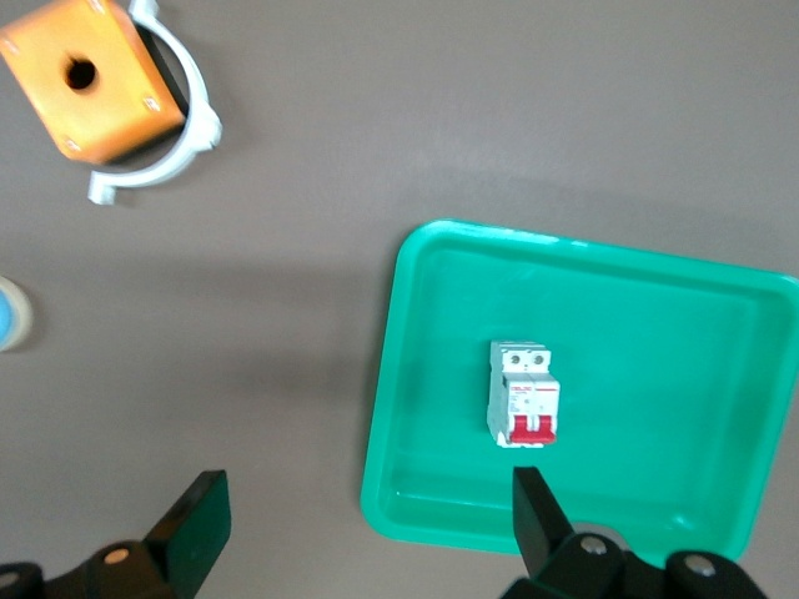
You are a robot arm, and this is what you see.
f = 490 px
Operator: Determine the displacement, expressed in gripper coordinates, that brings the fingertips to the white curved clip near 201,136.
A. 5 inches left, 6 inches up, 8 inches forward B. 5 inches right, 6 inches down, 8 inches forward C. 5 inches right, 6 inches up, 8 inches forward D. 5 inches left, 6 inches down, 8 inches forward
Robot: A
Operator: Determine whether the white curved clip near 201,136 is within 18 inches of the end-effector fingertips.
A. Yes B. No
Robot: A
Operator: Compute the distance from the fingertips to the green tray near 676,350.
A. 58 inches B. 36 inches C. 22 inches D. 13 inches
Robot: D
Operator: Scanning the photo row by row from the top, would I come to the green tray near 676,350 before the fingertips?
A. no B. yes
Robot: B
